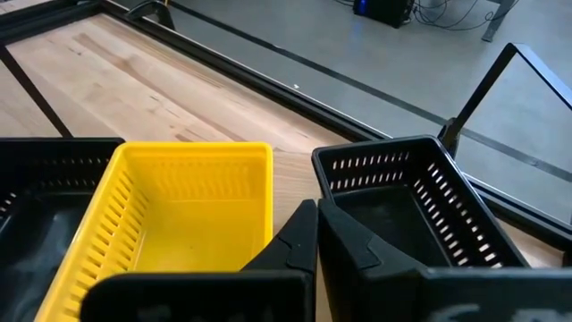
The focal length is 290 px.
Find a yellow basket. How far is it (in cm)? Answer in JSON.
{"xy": [177, 218], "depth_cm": 23.9}
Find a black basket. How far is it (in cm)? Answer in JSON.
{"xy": [391, 180], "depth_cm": 29.1}
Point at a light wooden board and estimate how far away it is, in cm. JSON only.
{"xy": [126, 89], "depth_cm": 44.8}
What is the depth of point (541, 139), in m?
1.718
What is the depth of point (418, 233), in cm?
26.6
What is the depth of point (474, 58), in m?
2.462
